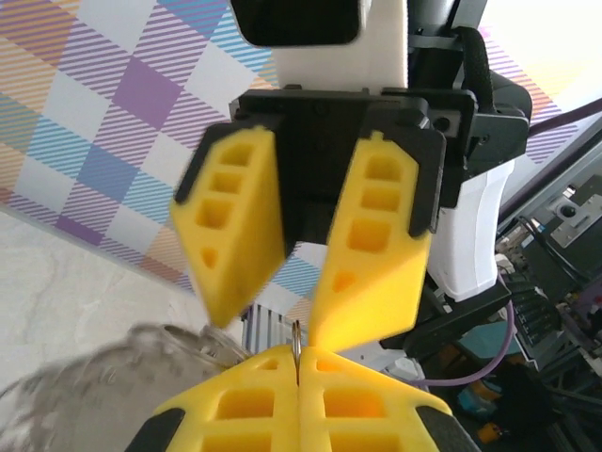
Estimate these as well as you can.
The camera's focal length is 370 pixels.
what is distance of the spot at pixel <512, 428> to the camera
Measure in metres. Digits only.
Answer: 2.739
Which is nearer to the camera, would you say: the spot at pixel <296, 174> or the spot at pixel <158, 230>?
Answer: spot at pixel <296, 174>
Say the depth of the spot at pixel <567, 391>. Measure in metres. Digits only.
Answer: 2.697
